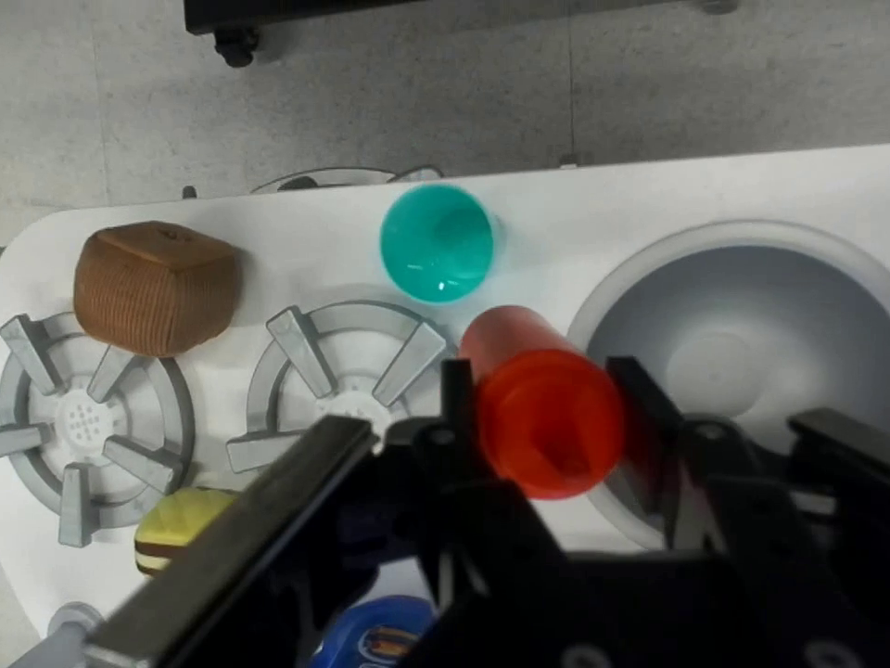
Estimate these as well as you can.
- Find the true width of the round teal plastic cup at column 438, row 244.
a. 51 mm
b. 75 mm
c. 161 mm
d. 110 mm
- a.
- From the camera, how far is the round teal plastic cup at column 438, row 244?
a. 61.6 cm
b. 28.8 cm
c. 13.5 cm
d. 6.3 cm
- b.
